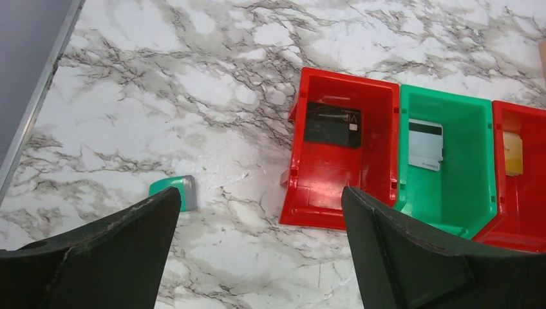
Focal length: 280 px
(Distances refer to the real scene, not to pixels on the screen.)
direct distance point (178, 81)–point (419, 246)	14.6 in
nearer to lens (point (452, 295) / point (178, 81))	point (452, 295)
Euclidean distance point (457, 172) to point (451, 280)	14.4 in
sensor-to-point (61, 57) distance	14.3 in
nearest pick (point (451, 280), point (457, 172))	point (451, 280)
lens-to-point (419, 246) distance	2.9 in
